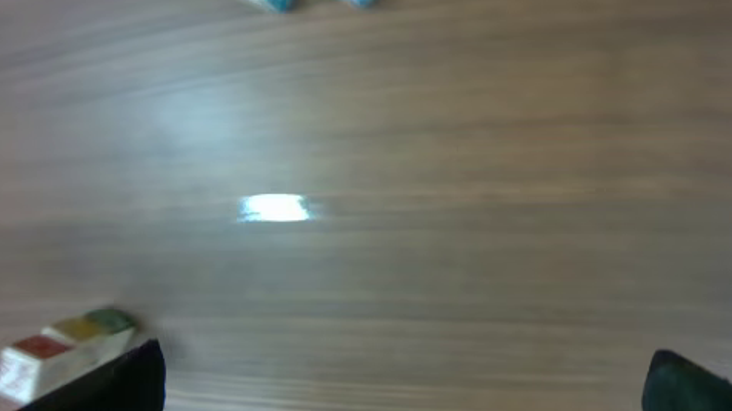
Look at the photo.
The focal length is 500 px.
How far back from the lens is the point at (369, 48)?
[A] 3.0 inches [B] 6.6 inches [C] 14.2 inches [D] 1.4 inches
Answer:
[C]
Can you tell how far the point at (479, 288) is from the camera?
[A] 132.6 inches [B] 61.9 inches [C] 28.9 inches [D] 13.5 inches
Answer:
[D]
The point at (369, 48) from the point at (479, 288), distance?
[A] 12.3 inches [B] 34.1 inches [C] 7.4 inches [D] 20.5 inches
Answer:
[C]
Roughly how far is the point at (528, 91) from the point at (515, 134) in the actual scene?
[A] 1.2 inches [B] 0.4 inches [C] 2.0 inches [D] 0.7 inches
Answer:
[A]
